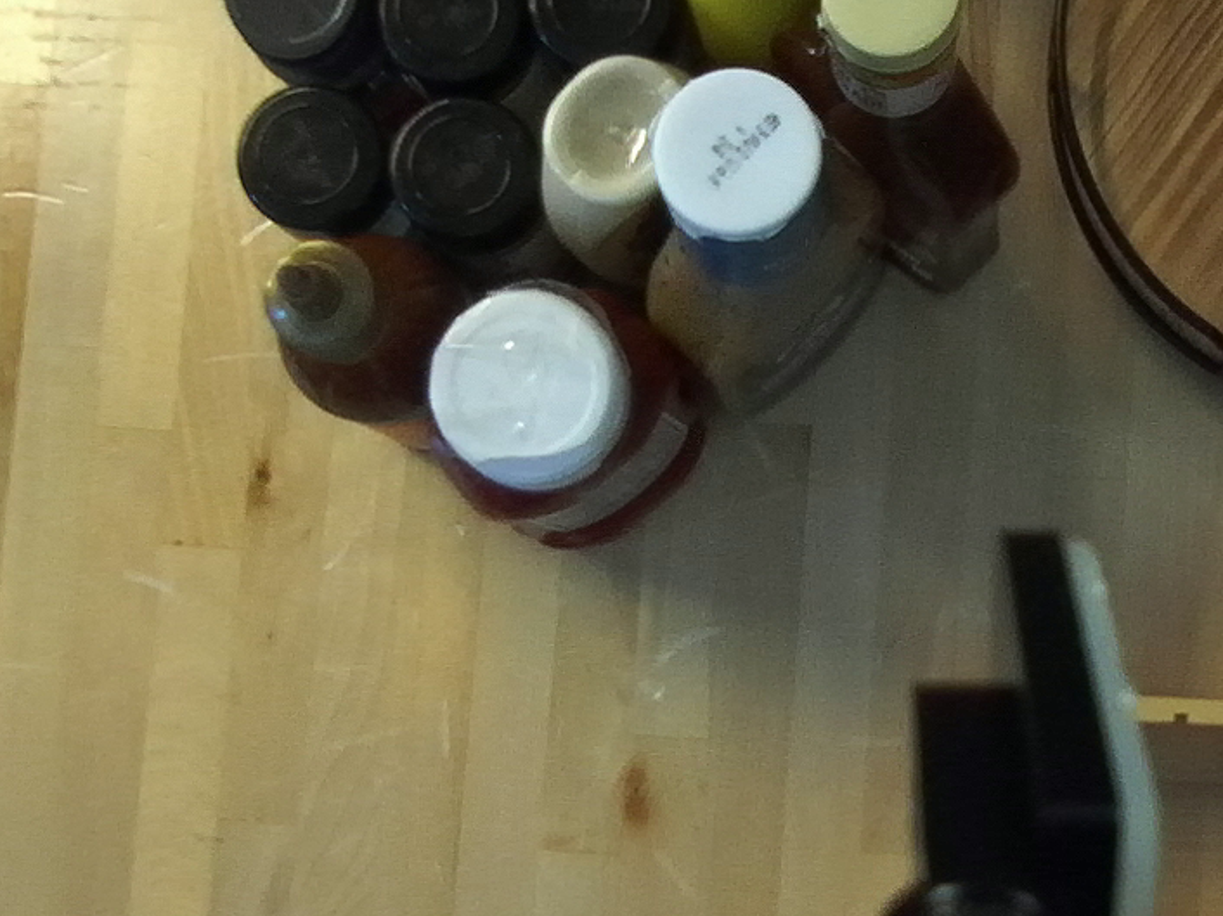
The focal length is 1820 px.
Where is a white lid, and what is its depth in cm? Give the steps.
Position in the image: (525, 371)
Edge pixels: (450, 325), (608, 451)
Size in the image = sqrt((608 - 450)^2 + (451 - 325)^2) = 202 px
Real size: about 5.5 cm
Distance = focal length * real size / size in the image = 1820 * 5.5 / 202 = 49.6 cm
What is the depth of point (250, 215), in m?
0.650
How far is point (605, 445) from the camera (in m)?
0.505
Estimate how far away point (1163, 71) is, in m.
0.626
